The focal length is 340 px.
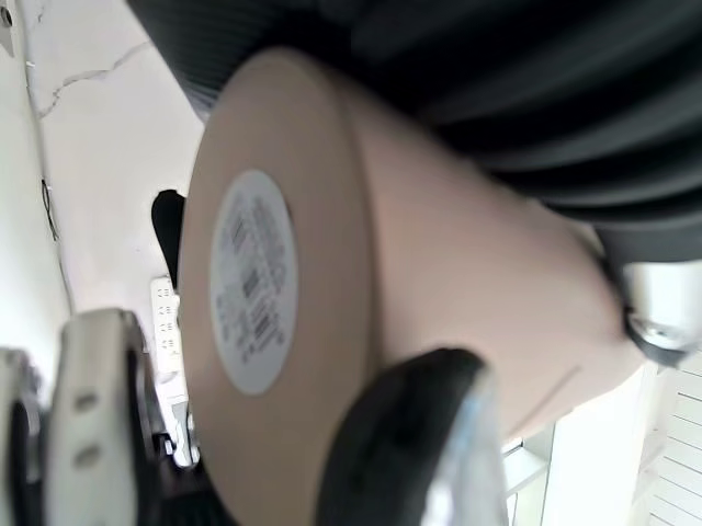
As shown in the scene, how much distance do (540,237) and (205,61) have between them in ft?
0.251

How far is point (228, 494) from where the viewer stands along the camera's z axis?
0.267ft

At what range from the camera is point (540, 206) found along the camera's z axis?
0.071 m

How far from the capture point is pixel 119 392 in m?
0.087

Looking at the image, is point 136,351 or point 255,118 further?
point 136,351

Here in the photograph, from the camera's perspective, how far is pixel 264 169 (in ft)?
0.219

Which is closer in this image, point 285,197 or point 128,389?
point 285,197

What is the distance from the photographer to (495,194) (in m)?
0.066

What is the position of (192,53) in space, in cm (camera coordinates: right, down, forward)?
(-3.2, -4.6, 6.9)

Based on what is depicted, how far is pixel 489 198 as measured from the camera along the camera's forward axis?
2.55 inches

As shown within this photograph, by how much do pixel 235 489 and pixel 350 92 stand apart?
0.085m

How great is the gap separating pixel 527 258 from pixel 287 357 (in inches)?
2.01

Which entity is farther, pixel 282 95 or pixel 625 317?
pixel 625 317

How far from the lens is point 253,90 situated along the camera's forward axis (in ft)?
0.214

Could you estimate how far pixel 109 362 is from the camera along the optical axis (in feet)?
0.290

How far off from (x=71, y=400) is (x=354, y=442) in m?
0.072

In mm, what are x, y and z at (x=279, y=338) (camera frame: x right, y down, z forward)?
(-14, 11, 66)

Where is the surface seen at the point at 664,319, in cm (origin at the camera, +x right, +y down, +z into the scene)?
(7.3, 0.9, 8.0)

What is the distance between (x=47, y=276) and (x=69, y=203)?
14.7 cm

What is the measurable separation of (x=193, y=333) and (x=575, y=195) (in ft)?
0.306

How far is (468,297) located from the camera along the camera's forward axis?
2.41 inches
